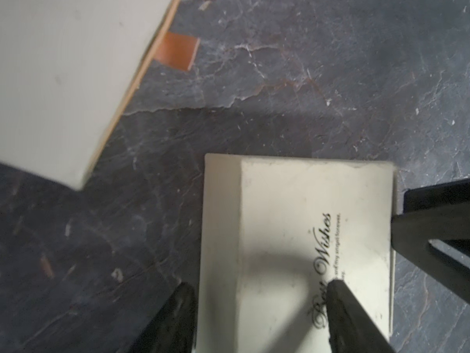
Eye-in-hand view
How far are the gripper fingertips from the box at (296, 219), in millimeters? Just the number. 31
